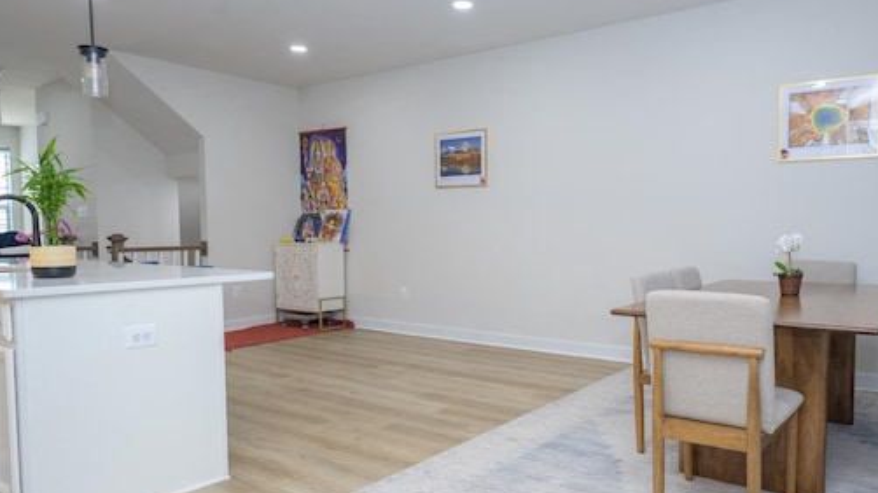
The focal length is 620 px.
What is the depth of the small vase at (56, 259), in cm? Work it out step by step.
Edges: (29, 261), (77, 261)
Real size ≈ 19.8 cm
Apparent size = 77 - 29 = 48 px
Distance from the camera = focal length * real size / apparent size = 620 * 19.8 / 48 = 255.8 cm
